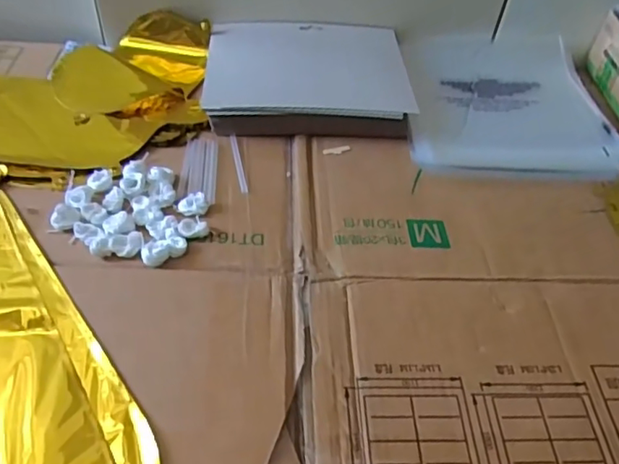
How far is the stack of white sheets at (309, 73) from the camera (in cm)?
59.9
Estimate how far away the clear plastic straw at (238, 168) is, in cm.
52.9
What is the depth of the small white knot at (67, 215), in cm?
45.7
